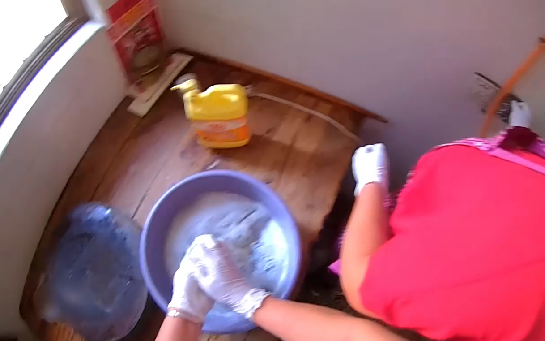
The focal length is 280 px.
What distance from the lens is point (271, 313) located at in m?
0.394

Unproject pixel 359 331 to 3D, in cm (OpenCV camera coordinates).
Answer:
(10.7, 21.4, 30.6)

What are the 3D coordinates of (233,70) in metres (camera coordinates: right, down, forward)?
(-0.149, -0.359, 0.948)

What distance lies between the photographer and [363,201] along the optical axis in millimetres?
439

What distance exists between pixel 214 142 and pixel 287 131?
0.222m

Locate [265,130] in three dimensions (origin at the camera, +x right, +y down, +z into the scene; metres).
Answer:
(-0.022, -0.121, 0.834)

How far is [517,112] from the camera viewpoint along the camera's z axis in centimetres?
48.3

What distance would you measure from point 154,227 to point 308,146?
0.475 meters

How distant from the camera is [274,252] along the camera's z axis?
63.5 cm

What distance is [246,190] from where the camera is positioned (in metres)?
0.651

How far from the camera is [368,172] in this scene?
0.488m

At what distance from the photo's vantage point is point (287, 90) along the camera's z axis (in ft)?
2.958

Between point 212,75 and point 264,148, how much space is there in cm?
37.1

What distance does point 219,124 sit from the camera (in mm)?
686

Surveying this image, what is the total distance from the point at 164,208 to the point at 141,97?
20.77 inches

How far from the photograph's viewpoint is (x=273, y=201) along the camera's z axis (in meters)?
0.611
